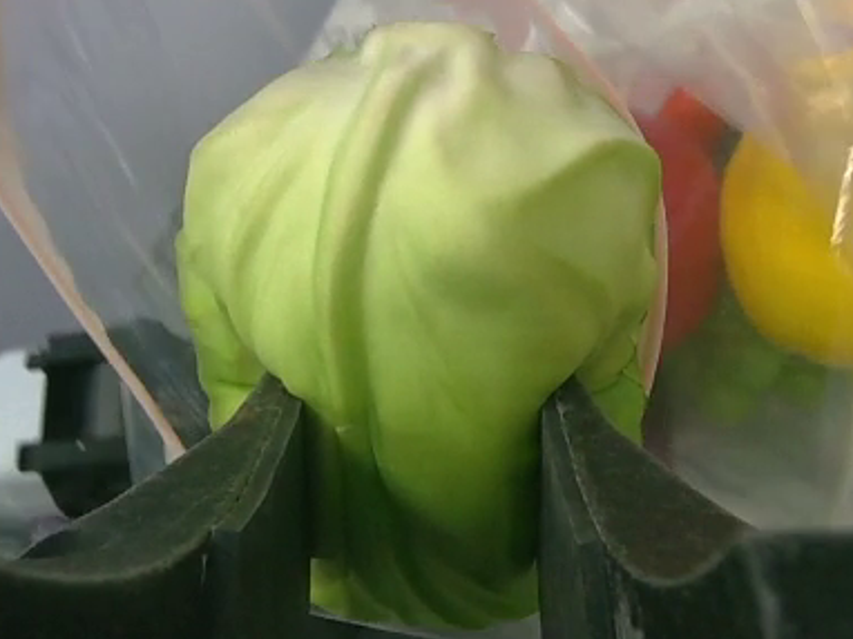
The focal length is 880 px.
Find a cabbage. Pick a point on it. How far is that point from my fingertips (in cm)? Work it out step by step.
Where the fingertips would meet: at (436, 377), depth ≈ 14.9 cm
Cabbage: at (418, 233), depth ≈ 11.3 cm
Ahead = object depth − fingertip depth = 11.3 − 14.9 = -3.6 cm
Right of the fingertips ≈ -0.1 cm
Down from the fingertips ≈ -2.3 cm
Distance = √(ahead² + right² + down²) = √((-3.6)² + (-0.1)² + (-2.3)²) = 4.3 cm
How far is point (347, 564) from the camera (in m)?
0.12
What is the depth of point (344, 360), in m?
0.12
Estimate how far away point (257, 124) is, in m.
0.13
